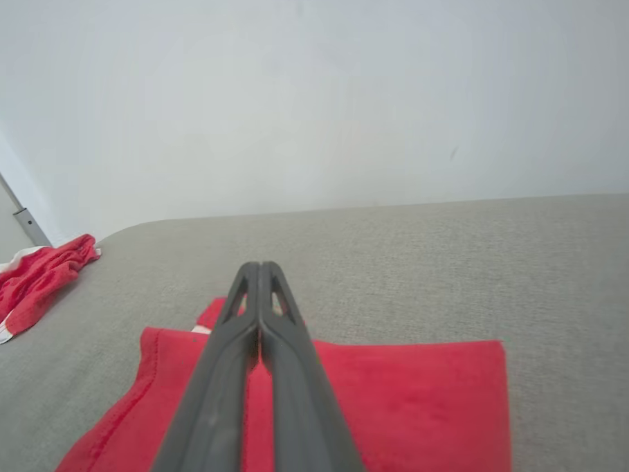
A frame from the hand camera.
<question>Where along the depth axis is point (478,149), counting from the camera?</question>
<answer>Roughly 48.5 centimeters.</answer>
<question>Report the depth value at point (398,120).</question>
<answer>It's about 49.8 centimeters away.</answer>
<question>How far is point (466,102) from me, looking through this camera?</question>
<answer>46.0 centimeters, roughly.</answer>
<question>If you measured from the camera, would point (366,269) or point (211,57) be closer?</question>
<answer>Going with point (366,269).</answer>
<question>Estimate depth: point (147,121).</question>
<answer>Close to 66.1 centimeters.</answer>
<question>Depth estimate for point (205,147), please.</question>
<answer>It's roughly 64.2 centimeters from the lens.</answer>
<question>What's the spatial distance between point (211,57) and point (466,102)?</question>
<answer>roughly 39.4 centimeters</answer>
<question>What's the length of the vector from point (205,147) to point (366,269)?</question>
<answer>About 47.7 centimeters.</answer>
